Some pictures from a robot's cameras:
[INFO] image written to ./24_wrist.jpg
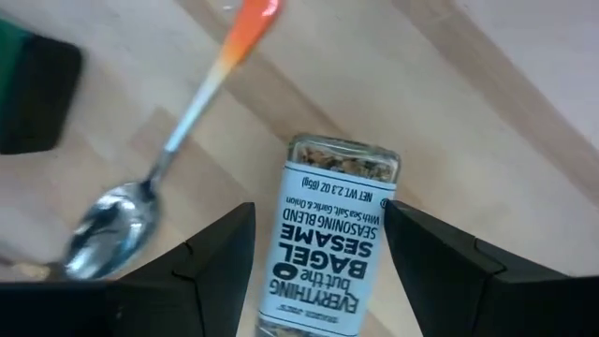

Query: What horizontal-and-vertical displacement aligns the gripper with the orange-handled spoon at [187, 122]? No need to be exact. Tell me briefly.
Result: 7 cm left and 2 cm up, roughly.
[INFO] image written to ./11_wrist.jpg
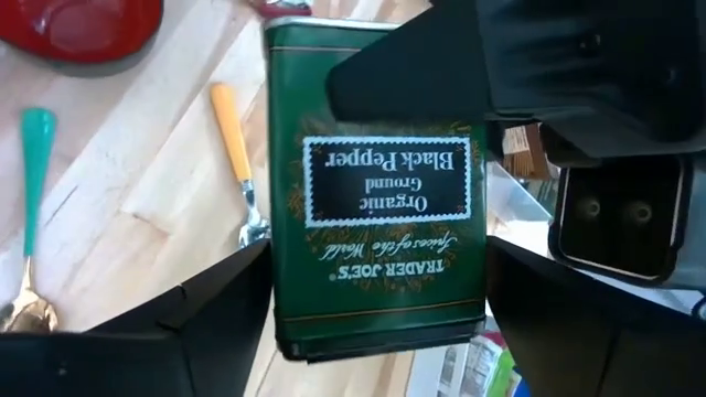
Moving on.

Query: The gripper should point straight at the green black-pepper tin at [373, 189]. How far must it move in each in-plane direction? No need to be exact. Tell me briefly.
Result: Just 1 cm left and 3 cm up.
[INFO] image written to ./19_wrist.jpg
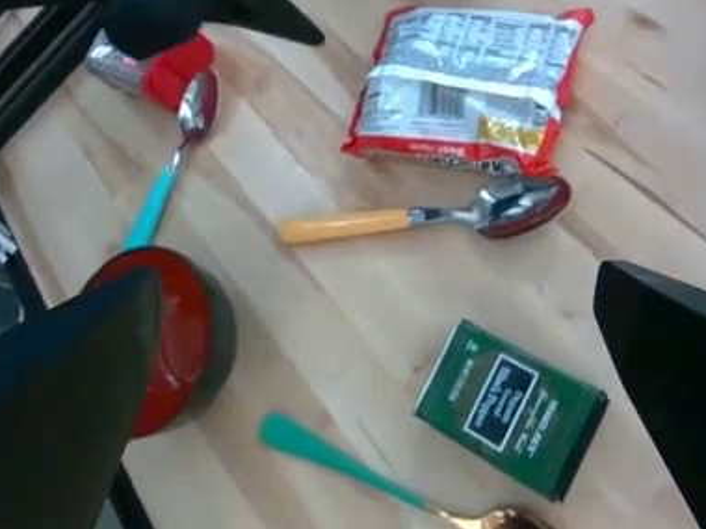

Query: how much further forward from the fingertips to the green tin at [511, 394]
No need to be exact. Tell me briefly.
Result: 15 cm from the fingertips.
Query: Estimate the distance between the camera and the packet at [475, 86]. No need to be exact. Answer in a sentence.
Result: It's roughly 36 cm from the lens.
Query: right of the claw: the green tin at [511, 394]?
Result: yes
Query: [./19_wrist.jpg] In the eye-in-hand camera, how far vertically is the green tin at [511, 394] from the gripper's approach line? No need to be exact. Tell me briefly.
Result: Should be 14 cm down.
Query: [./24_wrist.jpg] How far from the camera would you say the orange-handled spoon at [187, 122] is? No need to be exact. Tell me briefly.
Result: Estimated at 15 cm.
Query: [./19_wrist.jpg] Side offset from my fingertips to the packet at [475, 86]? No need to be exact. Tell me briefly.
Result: Maybe 7 cm right.
